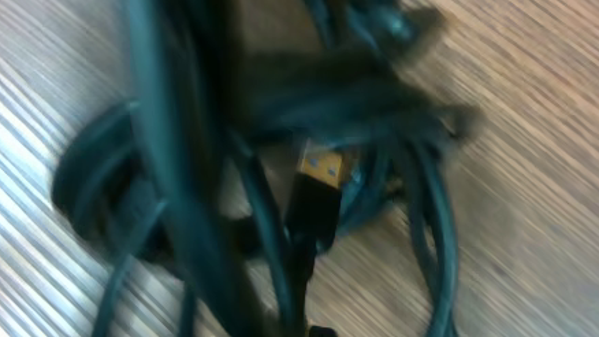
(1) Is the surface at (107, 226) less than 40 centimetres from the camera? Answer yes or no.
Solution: yes
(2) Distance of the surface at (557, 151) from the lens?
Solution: 16.2 centimetres
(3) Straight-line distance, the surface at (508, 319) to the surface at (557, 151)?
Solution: 6.5 centimetres
